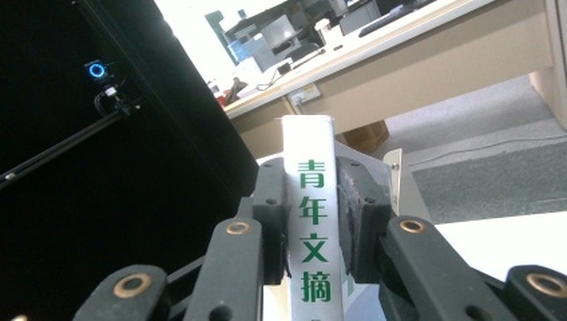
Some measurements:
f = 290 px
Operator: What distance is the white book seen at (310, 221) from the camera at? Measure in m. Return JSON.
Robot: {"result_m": 0.09}
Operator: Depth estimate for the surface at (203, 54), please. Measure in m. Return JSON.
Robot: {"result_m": 4.45}
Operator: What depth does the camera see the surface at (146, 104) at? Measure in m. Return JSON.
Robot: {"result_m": 1.49}
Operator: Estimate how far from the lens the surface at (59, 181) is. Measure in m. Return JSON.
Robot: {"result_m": 1.14}
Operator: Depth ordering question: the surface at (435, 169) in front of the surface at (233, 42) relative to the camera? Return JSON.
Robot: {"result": true}
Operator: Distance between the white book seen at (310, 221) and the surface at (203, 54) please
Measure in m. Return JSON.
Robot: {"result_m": 4.83}
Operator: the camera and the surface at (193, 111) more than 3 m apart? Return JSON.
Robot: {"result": false}
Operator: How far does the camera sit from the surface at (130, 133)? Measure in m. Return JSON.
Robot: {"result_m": 1.42}
